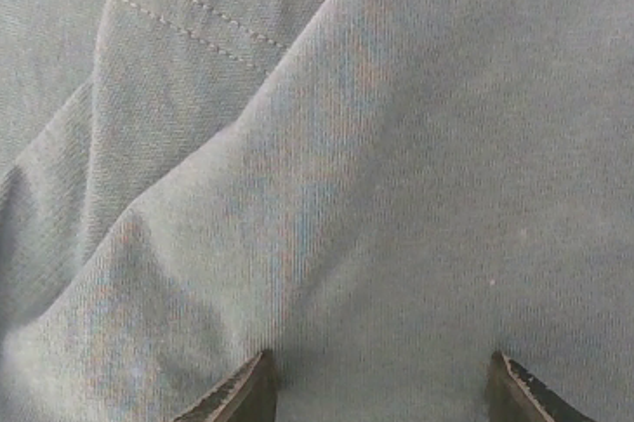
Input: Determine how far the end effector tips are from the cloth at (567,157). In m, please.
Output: I estimate 0.061m.
